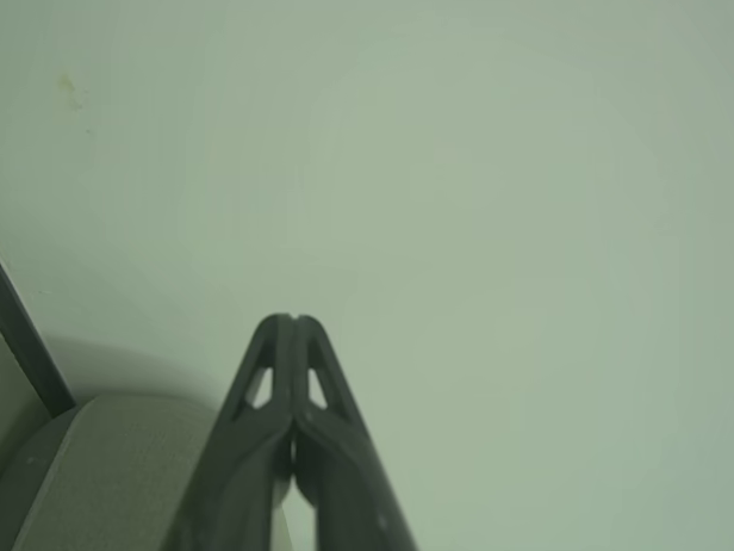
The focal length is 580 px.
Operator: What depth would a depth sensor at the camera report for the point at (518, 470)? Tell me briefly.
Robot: About 31.8 inches from the camera.
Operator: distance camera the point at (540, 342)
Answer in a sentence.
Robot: It's about 26.8 inches away.
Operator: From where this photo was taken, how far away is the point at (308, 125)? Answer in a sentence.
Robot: Its depth is about 20.9 inches.
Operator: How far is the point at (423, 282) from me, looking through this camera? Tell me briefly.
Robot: Roughly 24.9 inches from the viewpoint.
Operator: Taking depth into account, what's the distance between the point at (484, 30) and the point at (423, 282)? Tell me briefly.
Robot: Around 9.8 inches.
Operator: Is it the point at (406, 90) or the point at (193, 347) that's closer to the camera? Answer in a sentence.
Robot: Pretty sure it's the point at (406, 90).
